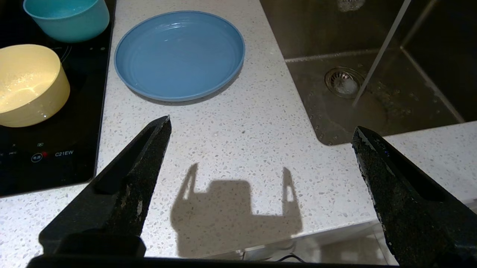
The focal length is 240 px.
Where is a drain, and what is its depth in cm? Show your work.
Position in the image: (343, 79)
Edge pixels: (327, 73), (358, 89)
Apparent size = √((358 − 327)² + (89 − 73)²) = 35 px
Real size ≈ 10.0 cm
Distance from the camera = focal length × real size / apparent size = 240 × 10.0 / 35 = 68.6 cm
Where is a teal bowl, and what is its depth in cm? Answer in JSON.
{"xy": [72, 19], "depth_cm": 36.9}
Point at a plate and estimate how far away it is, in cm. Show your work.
Position in the image: (179, 56)
Edge pixels: (115, 59), (244, 53)
Apparent size = √((244 − 115)² + (59 − 53)²) = 129 px
Real size ≈ 19.6 cm
Distance from the camera = focal length × real size / apparent size = 240 × 19.6 / 129 = 36.5 cm
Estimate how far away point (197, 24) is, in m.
0.433
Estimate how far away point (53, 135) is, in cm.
31.9
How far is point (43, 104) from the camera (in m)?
0.306
